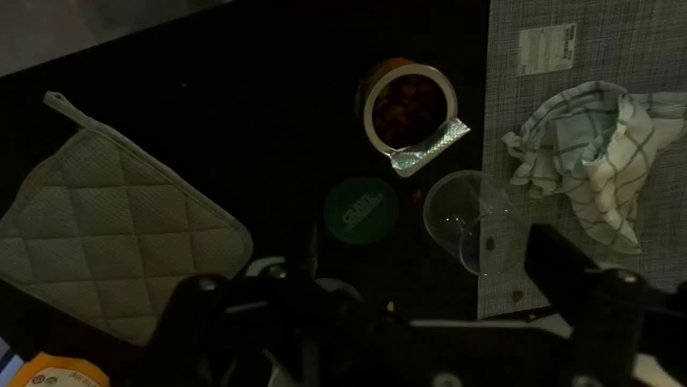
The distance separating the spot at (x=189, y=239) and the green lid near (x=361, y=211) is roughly 7 in.
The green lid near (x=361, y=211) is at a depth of 18 in.
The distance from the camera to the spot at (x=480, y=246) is 19 in.
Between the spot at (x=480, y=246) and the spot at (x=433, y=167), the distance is 5 in.
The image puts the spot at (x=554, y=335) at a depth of 4 in.
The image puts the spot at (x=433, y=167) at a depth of 17 in.
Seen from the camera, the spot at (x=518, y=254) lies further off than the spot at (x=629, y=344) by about 17 in.
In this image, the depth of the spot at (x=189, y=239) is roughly 16 in.
